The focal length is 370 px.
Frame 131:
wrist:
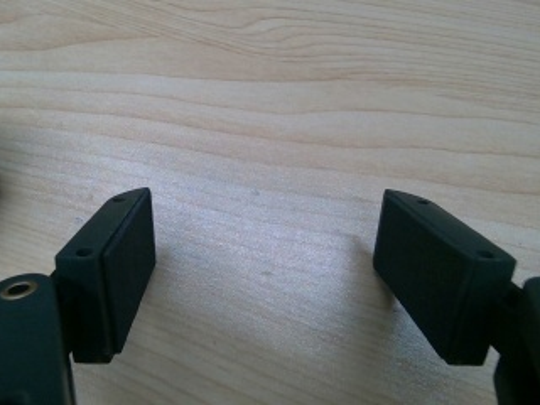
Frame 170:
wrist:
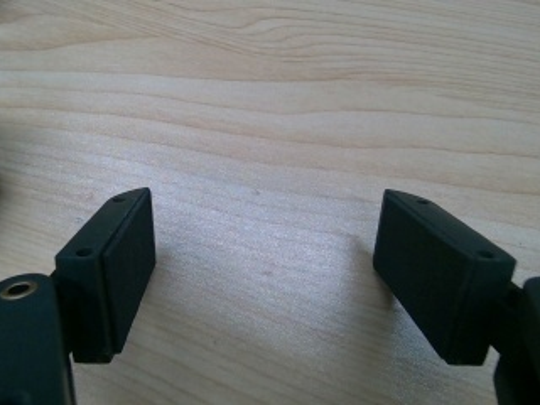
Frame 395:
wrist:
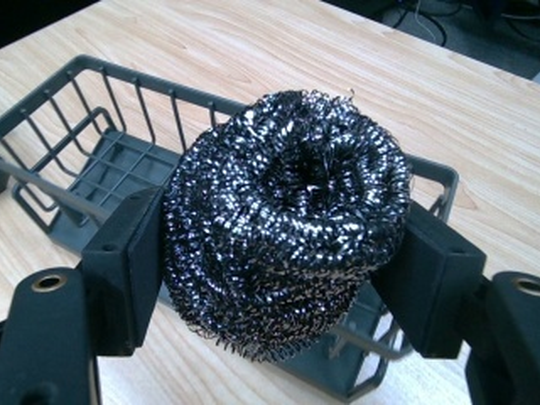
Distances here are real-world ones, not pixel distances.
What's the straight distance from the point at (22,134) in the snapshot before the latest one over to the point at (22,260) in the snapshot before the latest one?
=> 1.9 inches
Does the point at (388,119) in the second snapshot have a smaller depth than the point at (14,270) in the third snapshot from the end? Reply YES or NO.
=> NO
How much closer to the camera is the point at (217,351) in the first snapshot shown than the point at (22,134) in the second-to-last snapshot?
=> 1.0 inches
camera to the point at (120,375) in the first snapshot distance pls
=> 3.5 inches
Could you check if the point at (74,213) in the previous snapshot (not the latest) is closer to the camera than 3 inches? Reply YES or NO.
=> NO
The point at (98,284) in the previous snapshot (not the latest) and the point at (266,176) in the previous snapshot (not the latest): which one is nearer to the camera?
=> The point at (98,284) in the previous snapshot (not the latest)
